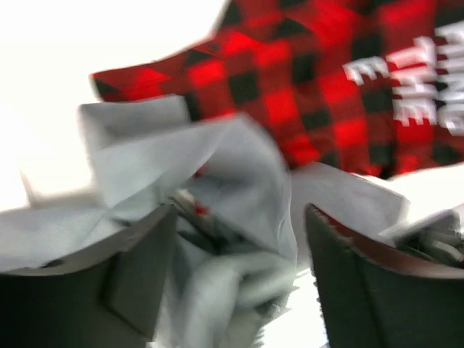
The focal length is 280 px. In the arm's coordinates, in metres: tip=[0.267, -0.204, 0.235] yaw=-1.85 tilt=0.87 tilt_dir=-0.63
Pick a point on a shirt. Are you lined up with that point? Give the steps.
Shirt: pixel (351, 83)
Spot straight below the gripper: (172, 177)
Offset right in the image ≈ 0.205 m
Offset up in the image ≈ 0.116 m
Image right, in the arm's axes = (cos(yaw), sin(yaw)) = (cos(-1.85), sin(-1.85)) = (-0.276, -0.961)
Image up, in the arm's axes = (-sin(yaw), cos(yaw)) = (0.961, -0.276)
Move = offset right × image right + offset up × image up = 0.205 × (-0.276, -0.961) + 0.116 × (0.961, -0.276) = (0.055, -0.229) m
New position = tip + move = (0.267, -0.204) + (0.055, -0.229) = (0.322, -0.433) m
Length of the move = √(0.055² + (-0.229)²) = 0.236 m
Lined up (within 0.02 m)? 0.236 ≥ 0.02, so no
